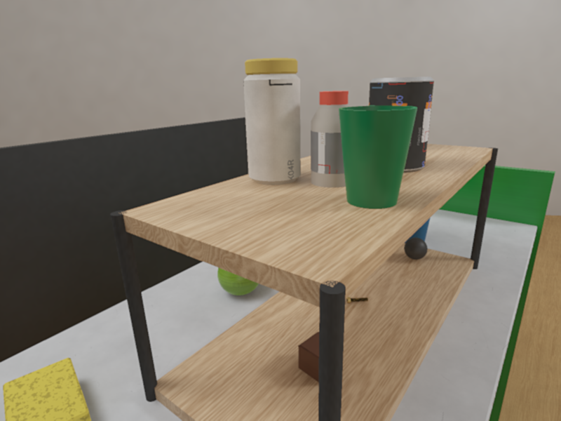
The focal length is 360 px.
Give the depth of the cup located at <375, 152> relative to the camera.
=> 11.7 inches
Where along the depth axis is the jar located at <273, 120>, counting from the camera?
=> 14.8 inches
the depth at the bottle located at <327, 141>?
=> 14.7 inches
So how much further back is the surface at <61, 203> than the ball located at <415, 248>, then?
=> 4.0 inches
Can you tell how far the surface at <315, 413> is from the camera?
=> 14.0 inches
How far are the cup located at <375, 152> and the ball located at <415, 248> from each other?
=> 15.2 inches
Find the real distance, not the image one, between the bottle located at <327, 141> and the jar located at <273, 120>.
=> 2.4 inches
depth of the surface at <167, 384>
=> 15.5 inches
